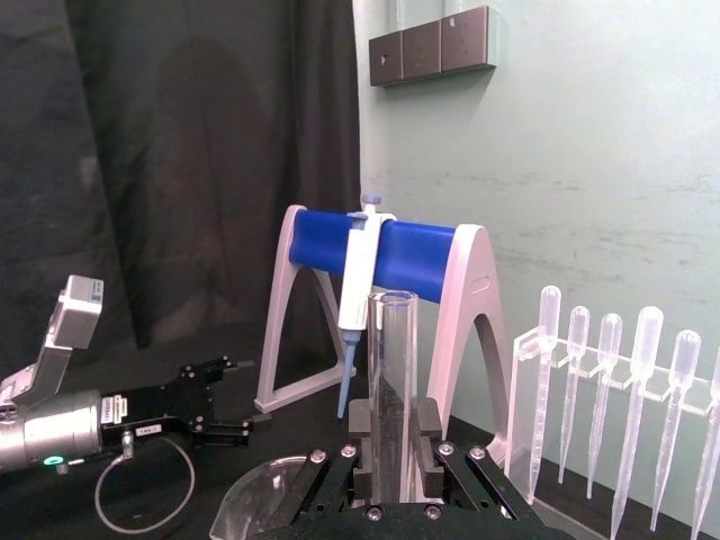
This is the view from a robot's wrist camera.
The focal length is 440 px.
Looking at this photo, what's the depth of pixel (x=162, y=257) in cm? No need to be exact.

That's 83 centimetres.

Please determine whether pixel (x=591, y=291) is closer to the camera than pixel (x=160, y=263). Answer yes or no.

yes

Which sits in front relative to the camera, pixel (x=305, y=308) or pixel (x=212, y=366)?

Pixel (x=212, y=366) is the nearer one.

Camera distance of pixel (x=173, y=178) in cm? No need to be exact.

The camera is 80 centimetres from pixel (x=173, y=178).

